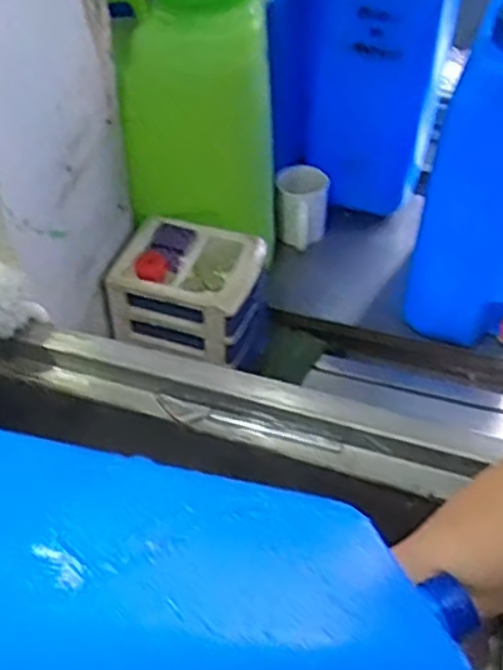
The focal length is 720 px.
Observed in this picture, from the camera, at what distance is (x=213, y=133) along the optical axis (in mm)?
872

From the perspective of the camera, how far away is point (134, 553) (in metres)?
0.30

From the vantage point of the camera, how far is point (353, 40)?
3.199 ft

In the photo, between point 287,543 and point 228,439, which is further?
point 228,439

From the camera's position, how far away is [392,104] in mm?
1029

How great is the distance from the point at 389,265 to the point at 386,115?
24.0 centimetres

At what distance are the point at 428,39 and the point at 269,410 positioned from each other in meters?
0.62

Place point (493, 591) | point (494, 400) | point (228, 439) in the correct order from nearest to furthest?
point (493, 591) < point (228, 439) < point (494, 400)

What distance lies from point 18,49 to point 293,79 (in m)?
0.55

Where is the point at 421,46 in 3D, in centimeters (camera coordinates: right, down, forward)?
(22.5, -38.4, 96.0)

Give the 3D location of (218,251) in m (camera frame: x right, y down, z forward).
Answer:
(-0.041, -0.103, 0.884)

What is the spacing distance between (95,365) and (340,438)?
227 millimetres

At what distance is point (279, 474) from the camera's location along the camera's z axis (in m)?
0.63

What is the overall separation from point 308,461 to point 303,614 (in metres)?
0.28

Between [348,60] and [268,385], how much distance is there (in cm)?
57.8

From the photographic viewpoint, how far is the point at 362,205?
1.17 meters

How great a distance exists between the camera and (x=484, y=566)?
0.46 m

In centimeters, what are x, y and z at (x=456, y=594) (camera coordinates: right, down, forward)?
(12.1, 15.4, 45.3)

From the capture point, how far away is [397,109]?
1031mm

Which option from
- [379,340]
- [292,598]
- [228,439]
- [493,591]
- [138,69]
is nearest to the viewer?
[292,598]

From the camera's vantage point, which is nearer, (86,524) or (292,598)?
(86,524)

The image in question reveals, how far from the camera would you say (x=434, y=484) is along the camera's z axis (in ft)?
1.94

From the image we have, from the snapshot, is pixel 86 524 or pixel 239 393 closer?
pixel 86 524
